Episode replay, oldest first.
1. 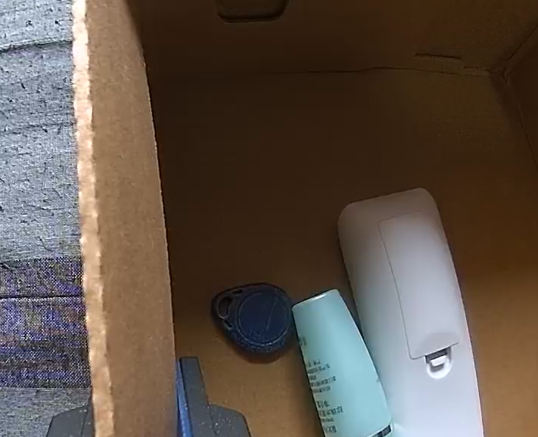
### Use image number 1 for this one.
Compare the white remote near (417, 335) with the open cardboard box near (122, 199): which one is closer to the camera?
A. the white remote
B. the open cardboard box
B.

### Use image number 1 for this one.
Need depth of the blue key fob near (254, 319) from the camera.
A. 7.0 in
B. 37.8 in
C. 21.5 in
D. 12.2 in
A.

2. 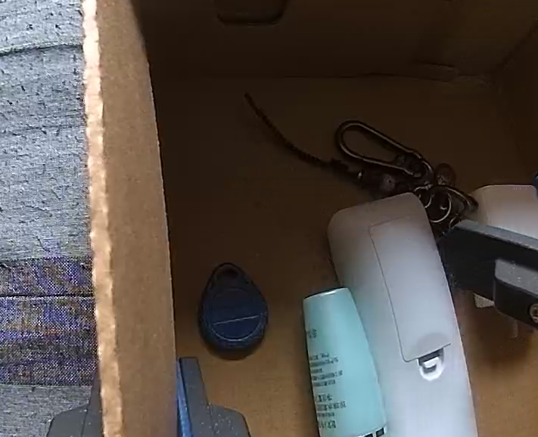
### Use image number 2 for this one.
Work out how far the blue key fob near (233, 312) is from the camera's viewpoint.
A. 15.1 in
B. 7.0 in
B.

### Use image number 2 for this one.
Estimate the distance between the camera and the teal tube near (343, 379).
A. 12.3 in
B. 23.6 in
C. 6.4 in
C.

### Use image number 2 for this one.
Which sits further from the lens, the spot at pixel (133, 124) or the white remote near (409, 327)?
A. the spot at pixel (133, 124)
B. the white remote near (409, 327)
B.

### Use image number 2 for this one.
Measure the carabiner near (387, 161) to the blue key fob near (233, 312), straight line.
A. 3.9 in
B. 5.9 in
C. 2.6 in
A.

